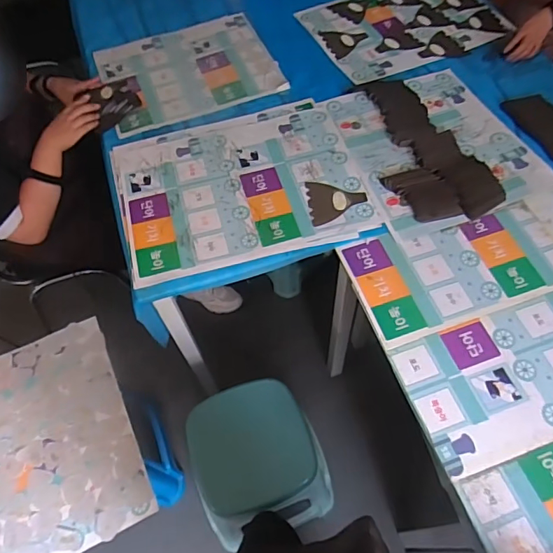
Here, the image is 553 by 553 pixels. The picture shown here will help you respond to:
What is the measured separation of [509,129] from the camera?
1.043 m

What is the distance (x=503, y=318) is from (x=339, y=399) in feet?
2.694

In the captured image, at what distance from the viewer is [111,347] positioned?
1.455 meters

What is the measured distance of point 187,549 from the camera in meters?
1.390

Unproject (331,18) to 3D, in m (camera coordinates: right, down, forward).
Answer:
(0.154, -0.725, 1.303)

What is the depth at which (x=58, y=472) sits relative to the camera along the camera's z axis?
3.401 feet

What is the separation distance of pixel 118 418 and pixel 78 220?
56.3 cm

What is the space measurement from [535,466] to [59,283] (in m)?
1.254

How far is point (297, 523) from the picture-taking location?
4.151 ft

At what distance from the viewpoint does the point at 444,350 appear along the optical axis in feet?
2.775

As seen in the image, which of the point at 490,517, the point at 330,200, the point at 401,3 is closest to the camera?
the point at 490,517

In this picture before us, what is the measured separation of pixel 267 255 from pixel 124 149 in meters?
0.452

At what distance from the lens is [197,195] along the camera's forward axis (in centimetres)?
103.0

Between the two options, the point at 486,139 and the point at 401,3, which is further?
the point at 401,3

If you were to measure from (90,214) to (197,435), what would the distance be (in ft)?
2.224

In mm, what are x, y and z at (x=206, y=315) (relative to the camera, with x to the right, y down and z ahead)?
(-278, 155, 1849)

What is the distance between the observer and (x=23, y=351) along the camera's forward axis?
3.945 ft

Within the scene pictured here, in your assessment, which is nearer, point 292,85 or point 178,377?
point 292,85

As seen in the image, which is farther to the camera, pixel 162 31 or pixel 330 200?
pixel 162 31

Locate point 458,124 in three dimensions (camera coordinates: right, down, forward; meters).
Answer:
(0.424, -0.352, 1.078)

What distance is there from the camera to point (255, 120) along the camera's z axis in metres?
1.131

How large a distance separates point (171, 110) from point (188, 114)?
0.161 feet

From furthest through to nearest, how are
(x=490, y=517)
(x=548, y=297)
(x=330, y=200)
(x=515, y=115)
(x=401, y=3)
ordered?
(x=401, y=3), (x=515, y=115), (x=330, y=200), (x=548, y=297), (x=490, y=517)
